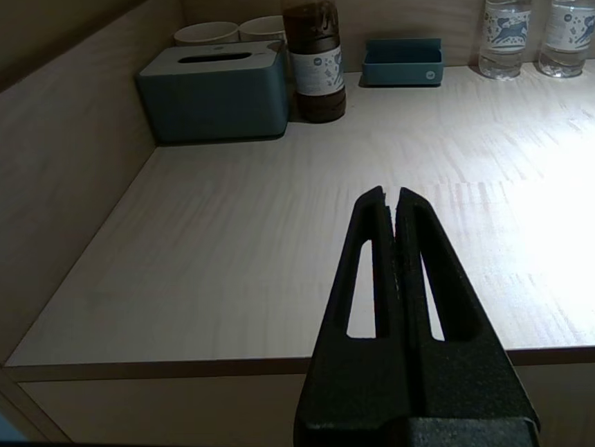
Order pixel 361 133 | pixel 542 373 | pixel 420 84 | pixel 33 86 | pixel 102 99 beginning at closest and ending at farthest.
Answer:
pixel 542 373, pixel 33 86, pixel 102 99, pixel 361 133, pixel 420 84

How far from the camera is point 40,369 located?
34.1 cm

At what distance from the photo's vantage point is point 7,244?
349mm

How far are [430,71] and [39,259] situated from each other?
20.27 inches

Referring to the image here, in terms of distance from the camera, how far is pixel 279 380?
32.3 cm

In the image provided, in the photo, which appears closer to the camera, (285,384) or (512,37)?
(285,384)

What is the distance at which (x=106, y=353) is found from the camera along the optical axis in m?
0.338

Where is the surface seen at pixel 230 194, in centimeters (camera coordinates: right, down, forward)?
(-6.7, -3.0, 48.0)

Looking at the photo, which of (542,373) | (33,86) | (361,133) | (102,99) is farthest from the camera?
(361,133)

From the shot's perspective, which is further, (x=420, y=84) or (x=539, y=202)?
(x=420, y=84)

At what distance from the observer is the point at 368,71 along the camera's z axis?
64.0 cm

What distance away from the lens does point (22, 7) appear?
1.302ft

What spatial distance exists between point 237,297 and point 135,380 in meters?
0.091

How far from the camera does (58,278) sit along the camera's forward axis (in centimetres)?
40.1

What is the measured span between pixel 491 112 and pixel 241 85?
0.312m

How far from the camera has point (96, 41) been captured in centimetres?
47.0

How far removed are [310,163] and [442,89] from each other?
253mm

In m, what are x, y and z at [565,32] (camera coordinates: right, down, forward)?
(0.366, -0.261, 0.574)

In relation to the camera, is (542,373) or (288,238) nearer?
(542,373)

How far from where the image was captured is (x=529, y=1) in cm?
57.0

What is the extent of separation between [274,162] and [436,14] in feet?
1.147

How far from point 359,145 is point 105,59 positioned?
0.921 ft

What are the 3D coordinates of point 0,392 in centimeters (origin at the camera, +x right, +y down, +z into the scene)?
(-21.3, 12.2, 35.4)
